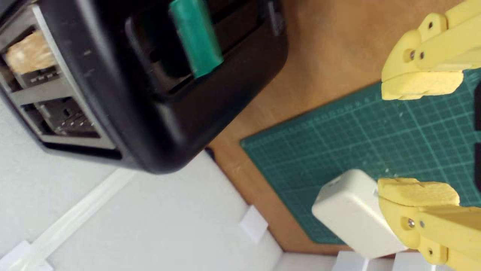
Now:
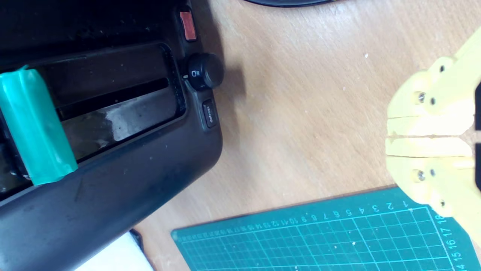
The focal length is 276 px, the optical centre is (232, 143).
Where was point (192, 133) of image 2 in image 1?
[267, 40]
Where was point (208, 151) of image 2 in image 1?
[278, 55]
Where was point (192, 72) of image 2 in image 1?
out of view
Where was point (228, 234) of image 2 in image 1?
[290, 132]
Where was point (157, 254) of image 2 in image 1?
[227, 161]
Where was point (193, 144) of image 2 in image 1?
[268, 49]
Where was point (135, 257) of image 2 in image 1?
[209, 166]
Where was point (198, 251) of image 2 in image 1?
[264, 151]
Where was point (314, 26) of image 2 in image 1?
out of view
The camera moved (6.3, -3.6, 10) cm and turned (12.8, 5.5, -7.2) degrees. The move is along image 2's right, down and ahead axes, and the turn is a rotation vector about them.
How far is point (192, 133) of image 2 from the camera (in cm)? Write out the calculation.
Match in image 1: (267, 40)
Lens distortion: small
Corrected for the turn = (267, 40) rotated by (-12.8, -5.5, 7.2) degrees = (247, 110)
Shift in x = 247 - 192 = 55 px
Pixels from centre = 247 - 232 = 15 px
Depth = (focal length × move right - pixels from centre × move ahead) / shift = (276 × 6.3 - 15 × 10) / 55 = (1738.8 - 150) / 55 = 1588.8 / 55 = 28.9 cm
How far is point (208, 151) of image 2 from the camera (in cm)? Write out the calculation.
Match in image 1: (278, 55)
Lens distortion: small
Corrected for the turn = (278, 55) rotated by (-12.8, -5.5, 7.2) degrees = (256, 124)
Shift in x = 256 - 208 = 48 px
Pixels from centre = 256 - 232 = 24 px
Depth = (focal length × move right - pixels from centre × move ahead) / shift = (276 × 6.3 - 24 × 10) / 48 = (1738.8 - 240) / 48 = 1498.8 / 48 = 31.2 cm
